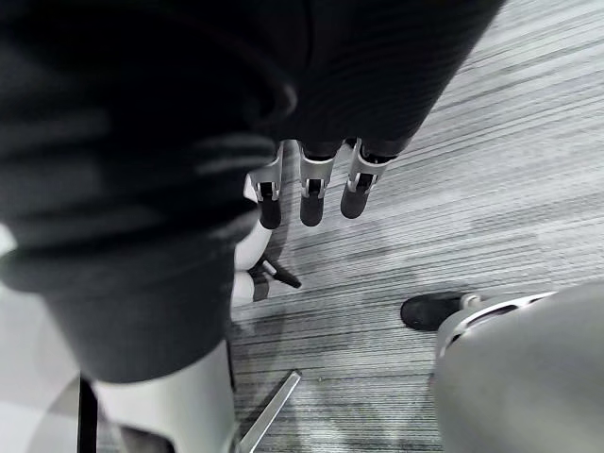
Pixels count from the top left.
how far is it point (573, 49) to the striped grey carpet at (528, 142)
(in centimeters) 19.4
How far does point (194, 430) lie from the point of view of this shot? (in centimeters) 7.0
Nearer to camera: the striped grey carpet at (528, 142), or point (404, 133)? point (404, 133)
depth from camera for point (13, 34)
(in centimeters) 3.2
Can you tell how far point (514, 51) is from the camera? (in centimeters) 53.8
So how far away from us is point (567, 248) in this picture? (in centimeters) 46.2
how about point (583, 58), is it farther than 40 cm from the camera yes
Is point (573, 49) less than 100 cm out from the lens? yes
